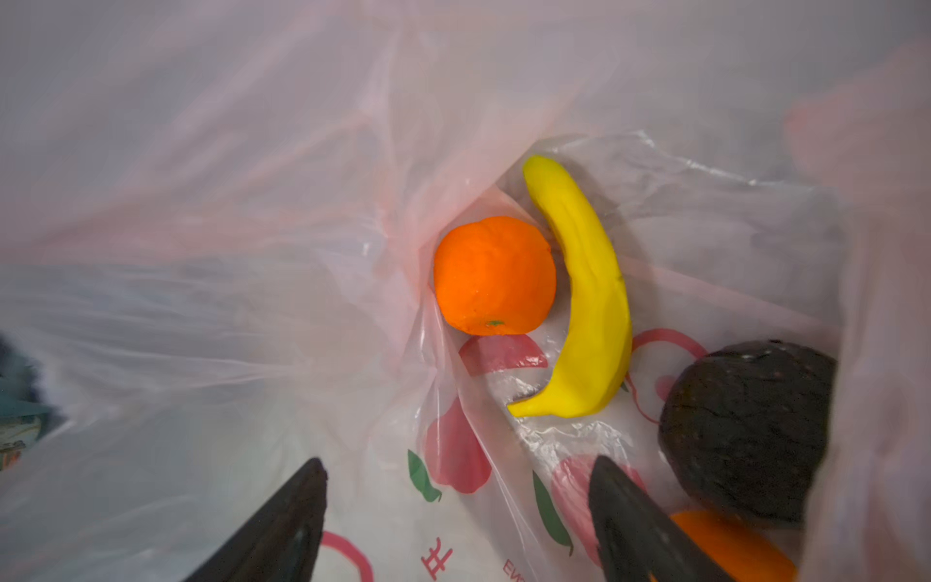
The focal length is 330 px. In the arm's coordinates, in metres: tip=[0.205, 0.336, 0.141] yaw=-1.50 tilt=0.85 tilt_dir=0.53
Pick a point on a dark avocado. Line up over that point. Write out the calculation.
Dark avocado: at (748, 403)
Where the gripper would land: (544, 426)
Gap right in the image ≈ 0.089 m
Gap up in the image ≈ 0.017 m
Image right, in the arm's axes = (cos(yaw), sin(yaw)) = (cos(-1.50), sin(-1.50)) = (0.071, -0.997)
Image up, in the arm's axes = (-sin(yaw), cos(yaw)) = (0.997, 0.071)
Move = gap right × image right + gap up × image up = 0.089 × (0.071, -0.997) + 0.017 × (0.997, 0.071) = (0.023, -0.088) m
New position = tip + move = (0.205, 0.336) + (0.023, -0.088) = (0.228, 0.248) m
Distance to move = √(0.023² + (-0.088)²) = 0.091 m
Lined up before moving (within 0.02 m)? 0.091 ≥ 0.02, so no
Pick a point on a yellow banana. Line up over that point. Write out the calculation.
Yellow banana: at (593, 362)
Where the gripper would land: (544, 426)
Gap right in the image ≈ 0.033 m
Gap up in the image ≈ 0.034 m
Image right, in the arm's axes = (cos(yaw), sin(yaw)) = (cos(-1.50), sin(-1.50)) = (0.071, -0.997)
Image up, in the arm's axes = (-sin(yaw), cos(yaw)) = (0.997, 0.071)
Move = gap right × image right + gap up × image up = 0.033 × (0.071, -0.997) + 0.034 × (0.997, 0.071) = (0.036, -0.030) m
New position = tip + move = (0.205, 0.336) + (0.036, -0.030) = (0.241, 0.306) m
Distance to move = √(0.036² + (-0.030)²) = 0.047 m
Lined up before moving (within 0.02 m)? 0.047 ≥ 0.02, so no
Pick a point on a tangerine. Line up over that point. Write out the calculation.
Tangerine: at (492, 259)
Where the gripper would land: (544, 426)
Gap right in the image ≈ -0.006 m
Gap up in the image ≈ 0.082 m
Image right, in the arm's axes = (cos(yaw), sin(yaw)) = (cos(-1.50), sin(-1.50)) = (0.071, -0.997)
Image up, in the arm's axes = (-sin(yaw), cos(yaw)) = (0.997, 0.071)
Move = gap right × image right + gap up × image up = -0.006 × (0.071, -0.997) + 0.082 × (0.997, 0.071) = (0.081, 0.012) m
New position = tip + move = (0.205, 0.336) + (0.081, 0.012) = (0.286, 0.348) m
Distance to move = √(0.081² + 0.012²) = 0.082 m
Lined up before moving (within 0.02 m)? 0.082 ≥ 0.02, so no
